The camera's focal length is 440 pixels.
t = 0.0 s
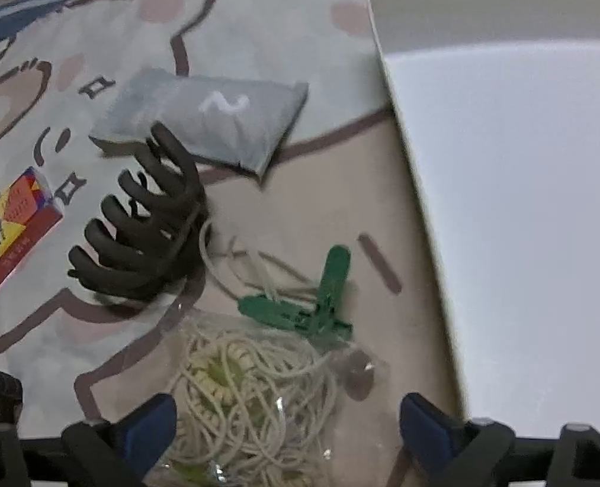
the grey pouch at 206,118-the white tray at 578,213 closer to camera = white tray
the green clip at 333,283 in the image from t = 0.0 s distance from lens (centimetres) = 19.0
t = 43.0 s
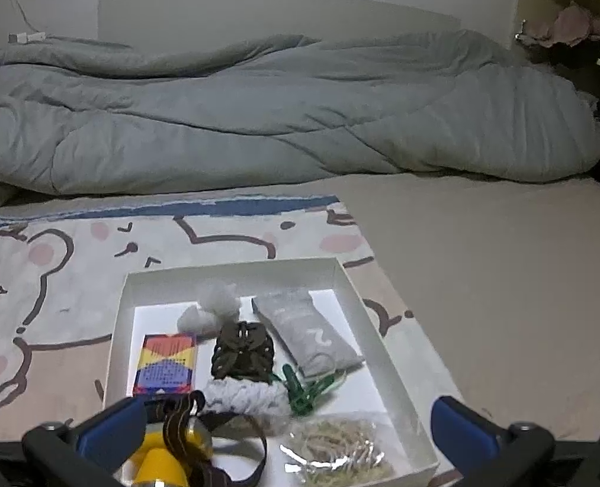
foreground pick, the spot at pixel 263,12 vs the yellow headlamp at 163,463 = yellow headlamp at 163,463
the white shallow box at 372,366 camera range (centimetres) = 45.5
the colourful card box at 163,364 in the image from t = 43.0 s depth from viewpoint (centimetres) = 42.6
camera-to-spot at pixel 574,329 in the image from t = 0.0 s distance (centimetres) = 17.6
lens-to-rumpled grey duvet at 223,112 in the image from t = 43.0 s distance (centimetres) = 88.0
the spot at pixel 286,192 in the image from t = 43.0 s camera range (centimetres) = 86.2
